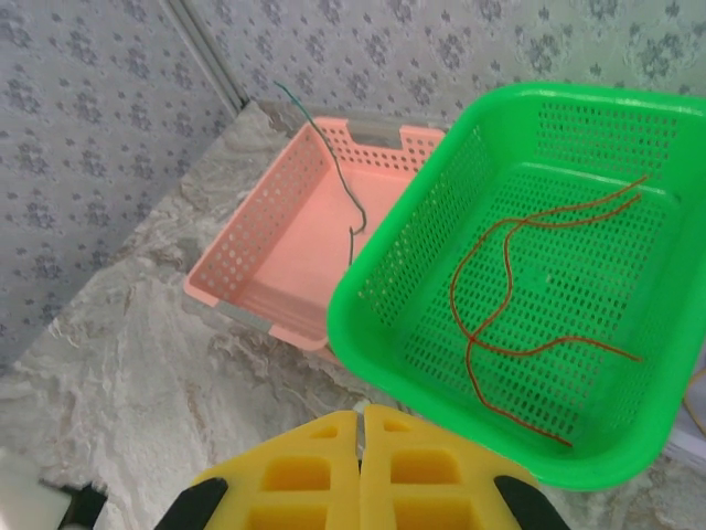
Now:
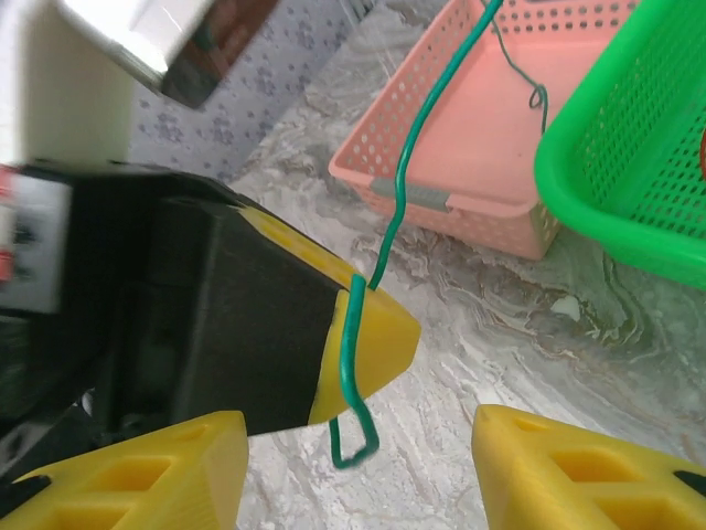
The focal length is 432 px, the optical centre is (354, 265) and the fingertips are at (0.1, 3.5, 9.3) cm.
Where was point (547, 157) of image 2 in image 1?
[335, 309]
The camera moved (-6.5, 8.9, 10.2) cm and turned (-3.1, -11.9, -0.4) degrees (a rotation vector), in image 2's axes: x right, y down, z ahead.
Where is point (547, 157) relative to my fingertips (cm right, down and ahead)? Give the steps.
In image 1: (335, 309)
Lens distortion: small
Corrected for the turn = (335, 309) rotated by (3.1, 11.9, 0.4) degrees = (425, 286)
Disparity in y = 286 - 157 = 129 px
Pixels from centre = 286 - 265 = 21 px
Depth = (focal length · move down - pixels from centre · move ahead) / disparity = (432 · 8.9 - 21 · 10.2) / 129 = (3844.8 - 214.2) / 129 = 3630.6 / 129 = 28.1 cm
Right of the camera ≈ 12.7 cm
Down from the camera ≈ -7.1 cm
From the fingertips = (right, down, depth) - fingertips = (12.7, -7.1, 28.1) - (0.1, 3.5, 9.3) = (12.6, -10.6, 18.8) cm
Between the fingers? no
